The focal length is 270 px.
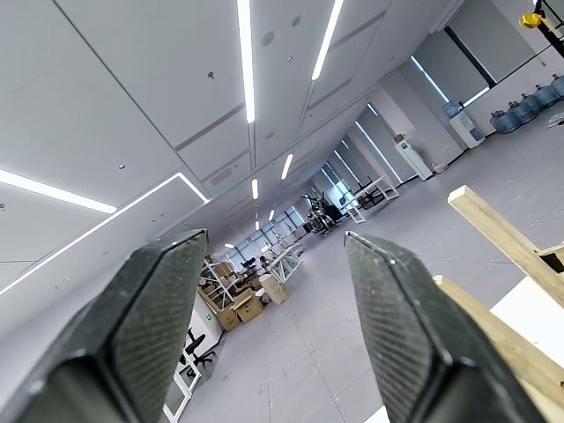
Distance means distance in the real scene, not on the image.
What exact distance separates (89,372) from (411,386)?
64 mm

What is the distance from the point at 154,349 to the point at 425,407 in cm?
6.1

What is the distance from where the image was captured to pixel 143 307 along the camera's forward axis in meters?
0.060

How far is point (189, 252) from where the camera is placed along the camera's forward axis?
0.087 m

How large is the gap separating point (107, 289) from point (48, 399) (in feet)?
0.073

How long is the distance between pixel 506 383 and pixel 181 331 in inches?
3.04

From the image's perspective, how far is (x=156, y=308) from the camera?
0.217 feet

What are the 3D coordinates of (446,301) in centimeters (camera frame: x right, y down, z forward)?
(3.6, 1.7, 5.9)

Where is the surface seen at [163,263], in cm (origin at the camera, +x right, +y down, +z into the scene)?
(-3.1, 1.0, 7.0)

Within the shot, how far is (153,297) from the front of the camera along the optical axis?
2.55 inches

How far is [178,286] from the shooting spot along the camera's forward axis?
79 mm

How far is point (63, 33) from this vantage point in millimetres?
1374

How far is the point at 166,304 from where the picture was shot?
7.1 centimetres

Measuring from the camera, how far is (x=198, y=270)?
97mm

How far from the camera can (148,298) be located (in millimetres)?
62

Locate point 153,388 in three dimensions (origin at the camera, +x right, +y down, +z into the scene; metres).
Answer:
(-0.031, 0.039, 0.064)

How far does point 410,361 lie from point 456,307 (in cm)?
1.5
